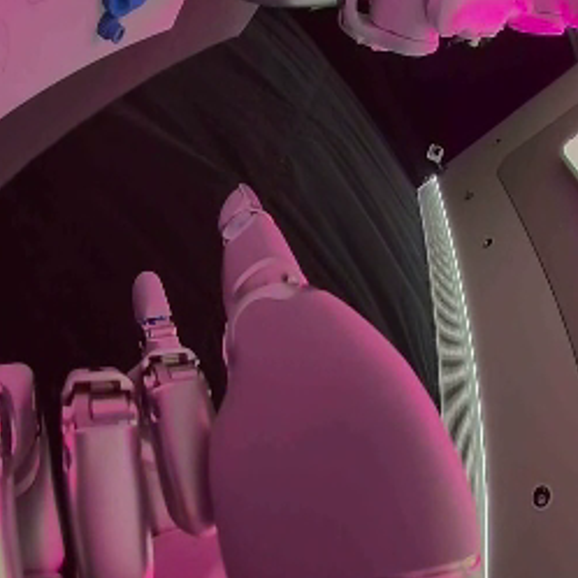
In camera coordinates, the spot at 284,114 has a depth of 4.5 feet.
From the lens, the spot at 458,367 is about 5.1 feet away.
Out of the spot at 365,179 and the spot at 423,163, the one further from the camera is the spot at 423,163.
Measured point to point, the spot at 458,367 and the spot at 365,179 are 3.2 feet apart.
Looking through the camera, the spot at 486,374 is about 4.7 feet away.
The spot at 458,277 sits 6.2 feet from the camera.
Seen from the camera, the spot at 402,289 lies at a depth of 5.4 feet.
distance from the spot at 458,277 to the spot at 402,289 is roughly 1.8 feet
